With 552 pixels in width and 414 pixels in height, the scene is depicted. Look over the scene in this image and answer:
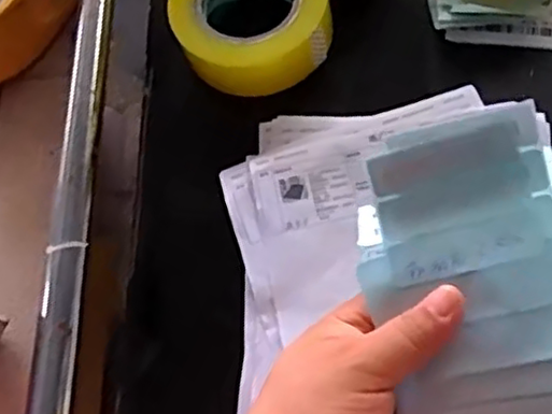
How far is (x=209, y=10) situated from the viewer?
593 millimetres

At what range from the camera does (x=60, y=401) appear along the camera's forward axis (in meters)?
0.440

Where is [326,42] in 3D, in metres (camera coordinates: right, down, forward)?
(0.041, -0.131, 0.566)

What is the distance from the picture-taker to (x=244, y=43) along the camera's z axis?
54.7 cm

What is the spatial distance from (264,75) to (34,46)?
0.601 ft

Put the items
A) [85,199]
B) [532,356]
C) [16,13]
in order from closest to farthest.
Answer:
1. [532,356]
2. [85,199]
3. [16,13]

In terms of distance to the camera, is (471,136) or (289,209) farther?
(289,209)

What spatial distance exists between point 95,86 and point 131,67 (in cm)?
15.3

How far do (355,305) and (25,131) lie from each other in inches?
13.00

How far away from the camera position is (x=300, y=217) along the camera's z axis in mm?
520

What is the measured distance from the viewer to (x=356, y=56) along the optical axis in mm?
589

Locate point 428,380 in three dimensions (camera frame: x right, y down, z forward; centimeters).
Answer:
(7.0, 7.8, 32.2)

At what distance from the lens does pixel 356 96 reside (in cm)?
57.0

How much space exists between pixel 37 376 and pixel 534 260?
296 mm

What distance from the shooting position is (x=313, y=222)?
51.8 cm

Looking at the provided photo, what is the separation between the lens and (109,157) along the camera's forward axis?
24.53 inches

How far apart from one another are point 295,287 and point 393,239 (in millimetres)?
177

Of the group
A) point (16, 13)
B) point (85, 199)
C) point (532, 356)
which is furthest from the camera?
point (16, 13)

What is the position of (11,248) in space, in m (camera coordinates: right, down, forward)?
(-0.185, 0.029, 0.532)

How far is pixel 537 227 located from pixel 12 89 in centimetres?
42.5

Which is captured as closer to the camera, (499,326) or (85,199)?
(499,326)

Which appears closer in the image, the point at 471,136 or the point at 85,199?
the point at 471,136

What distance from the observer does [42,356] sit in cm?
44.6
